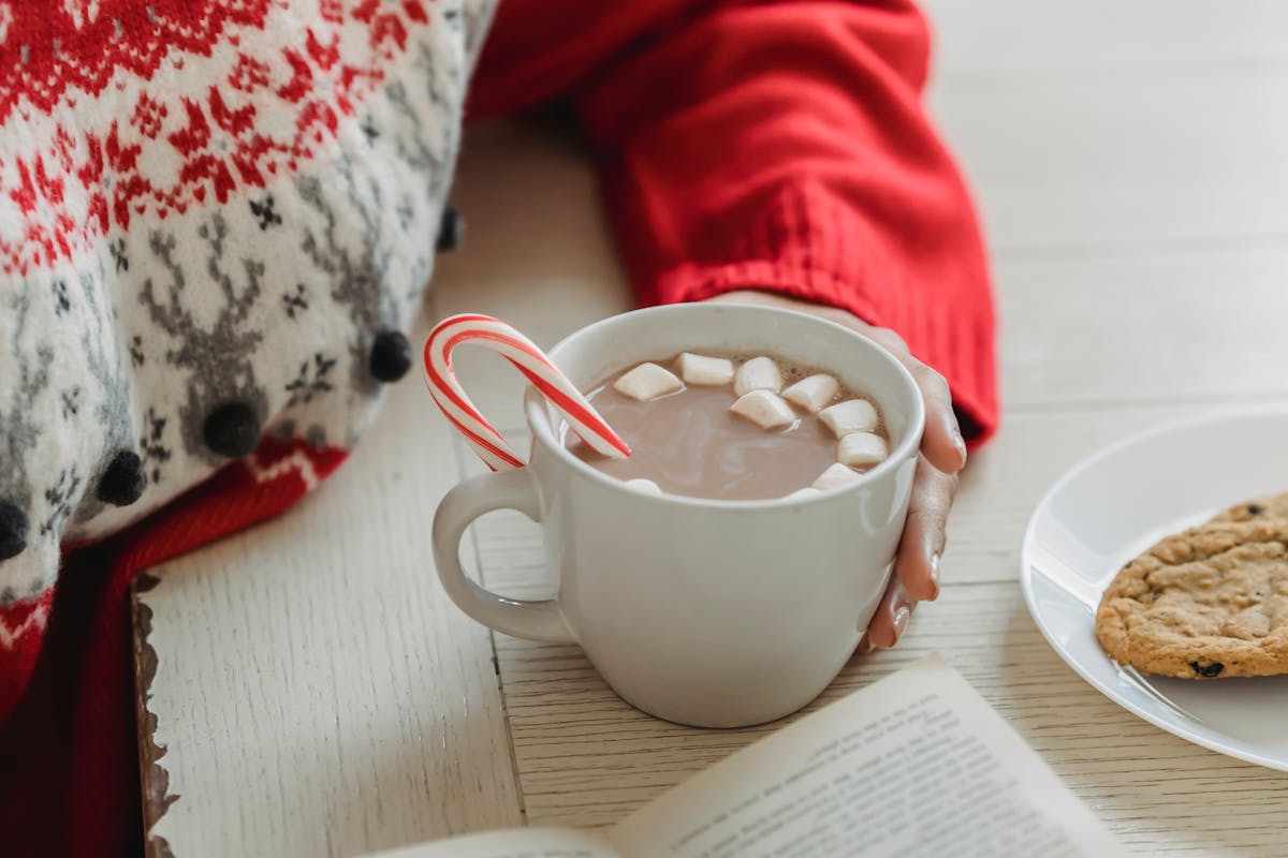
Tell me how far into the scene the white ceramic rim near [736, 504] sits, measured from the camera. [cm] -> 46.9 cm
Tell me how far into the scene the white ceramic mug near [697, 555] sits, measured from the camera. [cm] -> 47.8 cm
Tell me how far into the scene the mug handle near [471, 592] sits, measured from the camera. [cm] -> 52.2 cm
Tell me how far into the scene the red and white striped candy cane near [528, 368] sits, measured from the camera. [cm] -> 50.2 cm
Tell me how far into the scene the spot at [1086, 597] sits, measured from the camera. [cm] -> 56.2 cm
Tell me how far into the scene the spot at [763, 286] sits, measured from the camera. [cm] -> 63.4 cm
